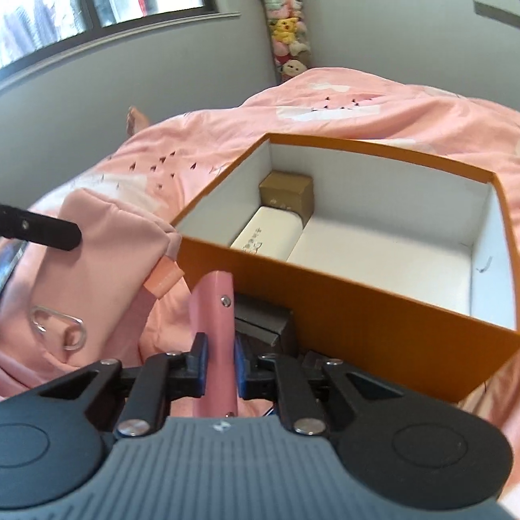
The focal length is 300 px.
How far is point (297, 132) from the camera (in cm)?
49.2
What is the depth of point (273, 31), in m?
1.552
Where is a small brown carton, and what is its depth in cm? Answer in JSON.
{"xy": [288, 192], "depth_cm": 36.2}
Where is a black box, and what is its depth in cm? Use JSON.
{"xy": [263, 320], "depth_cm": 22.9}
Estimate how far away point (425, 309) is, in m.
0.156
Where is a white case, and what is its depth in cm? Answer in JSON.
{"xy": [267, 236], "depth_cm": 35.3}
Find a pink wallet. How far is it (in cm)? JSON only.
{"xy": [213, 312], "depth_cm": 13.7}
